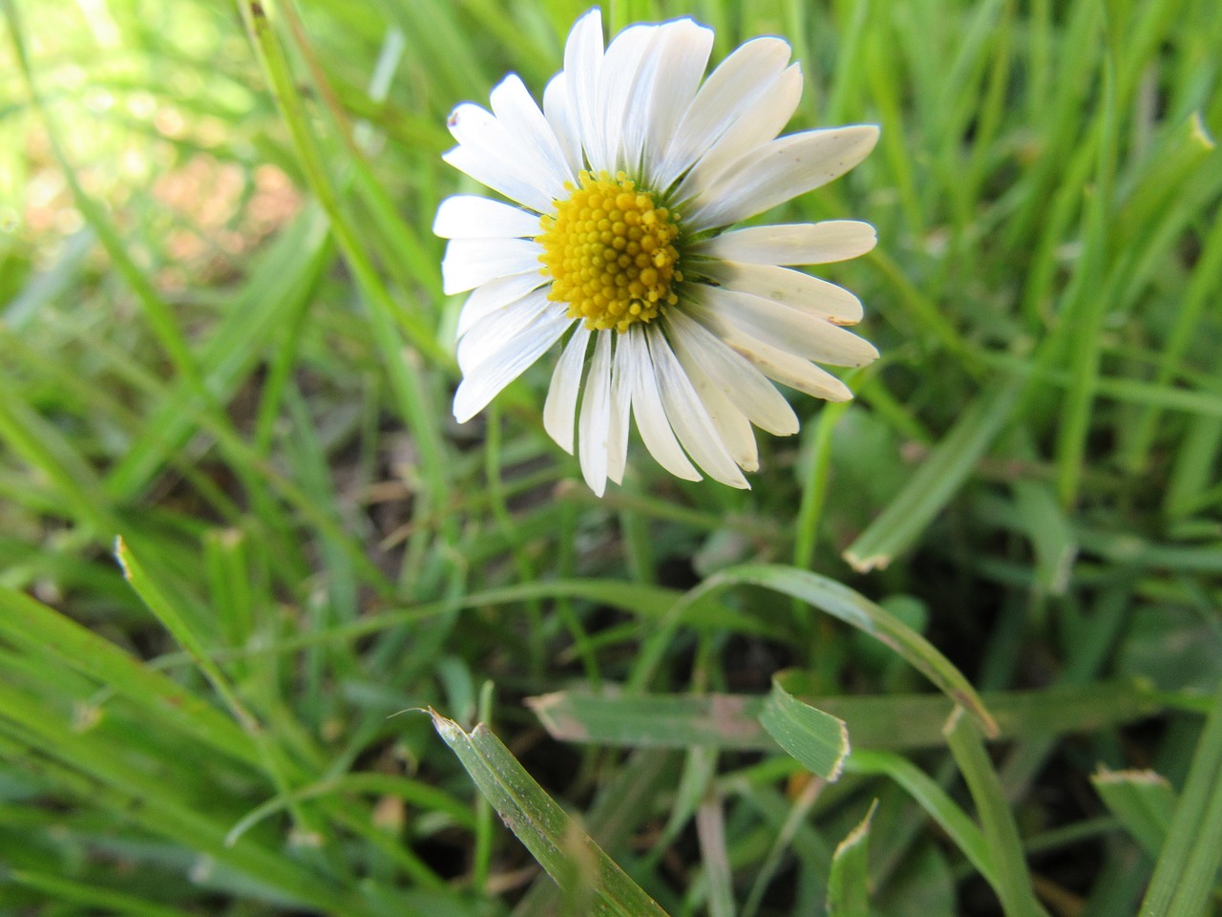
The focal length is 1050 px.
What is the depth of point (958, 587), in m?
0.086
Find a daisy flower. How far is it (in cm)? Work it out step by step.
Position in the image: (653, 248)
Opposite edges: (594, 10), (697, 479)
Span in pixels = √((697 - 594)² + (479 - 10)²) = 480 px
Physical span ≈ 2.5 cm
Depth = focal length × physical span / span in pixels = 1050 × 2.5 / 480 = 5.5 cm
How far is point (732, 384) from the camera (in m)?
0.053
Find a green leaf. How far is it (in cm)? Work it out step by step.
Position in the image: (850, 710)
Opposite edges: (541, 719), (1157, 710)
Span in pixels = √((1157 - 541)² + (719 - 710)²) = 616 px
Physical span ≈ 4.0 cm
Depth = focal length × physical span / span in pixels = 1050 × 4.0 / 616 = 6.8 cm
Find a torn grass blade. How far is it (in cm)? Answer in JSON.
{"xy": [806, 733], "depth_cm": 5.4}
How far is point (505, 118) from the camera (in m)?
0.054
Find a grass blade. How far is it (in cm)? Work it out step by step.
Position in the image: (845, 612)
Opposite edges: (698, 586), (991, 715)
Span in pixels = √((991 - 698)² + (715 - 586)²) = 320 px
Physical span ≈ 1.8 cm
Depth = focal length × physical span / span in pixels = 1050 × 1.8 / 320 = 5.9 cm
